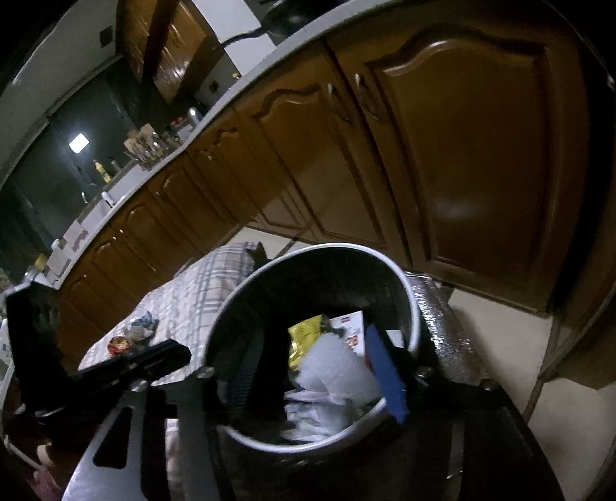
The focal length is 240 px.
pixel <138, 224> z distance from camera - 1266 millimeters
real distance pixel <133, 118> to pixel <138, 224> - 1156 millimeters
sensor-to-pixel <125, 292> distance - 1249 millimeters
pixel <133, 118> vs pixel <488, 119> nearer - pixel <488, 119>
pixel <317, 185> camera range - 781 millimeters
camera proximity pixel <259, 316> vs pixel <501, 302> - pixel <259, 316>
